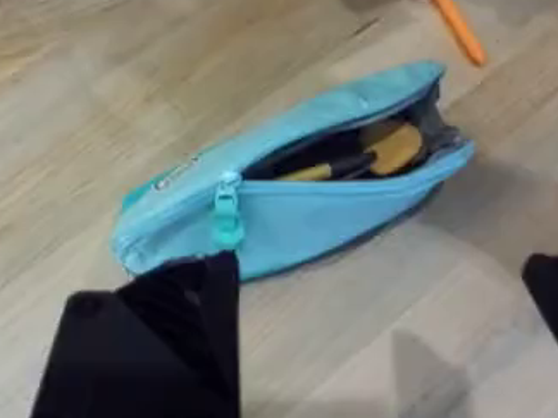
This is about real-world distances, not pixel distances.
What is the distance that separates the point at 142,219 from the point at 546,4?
1.220ft

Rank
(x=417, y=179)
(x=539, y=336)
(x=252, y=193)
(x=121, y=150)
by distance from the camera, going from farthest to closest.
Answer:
(x=121, y=150) > (x=539, y=336) > (x=417, y=179) > (x=252, y=193)

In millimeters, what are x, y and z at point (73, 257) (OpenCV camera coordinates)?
(-141, 33, 421)

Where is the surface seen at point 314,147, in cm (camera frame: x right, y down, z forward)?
(2.2, -3.8, 39.3)

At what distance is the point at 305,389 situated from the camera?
0.400 m

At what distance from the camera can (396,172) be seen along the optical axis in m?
0.426

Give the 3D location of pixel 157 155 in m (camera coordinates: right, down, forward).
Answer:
(-0.088, -0.039, 0.451)

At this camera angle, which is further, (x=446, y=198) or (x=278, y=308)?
(x=446, y=198)

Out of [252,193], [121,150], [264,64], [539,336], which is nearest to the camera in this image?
[252,193]

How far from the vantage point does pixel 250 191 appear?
353mm

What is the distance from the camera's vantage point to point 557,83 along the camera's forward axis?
0.490 m

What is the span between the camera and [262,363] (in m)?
0.404

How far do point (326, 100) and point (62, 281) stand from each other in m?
0.211

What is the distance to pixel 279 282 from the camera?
42.3 centimetres

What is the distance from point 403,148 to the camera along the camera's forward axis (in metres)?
0.427

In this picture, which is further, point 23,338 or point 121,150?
point 121,150

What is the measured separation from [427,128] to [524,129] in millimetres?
91

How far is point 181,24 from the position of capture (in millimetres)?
492

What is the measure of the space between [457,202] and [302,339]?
0.148 m

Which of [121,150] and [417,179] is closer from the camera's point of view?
[417,179]

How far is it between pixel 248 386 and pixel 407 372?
4.03 inches

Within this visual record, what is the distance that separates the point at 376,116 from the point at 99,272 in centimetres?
20.9

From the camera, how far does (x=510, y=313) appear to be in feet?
1.395
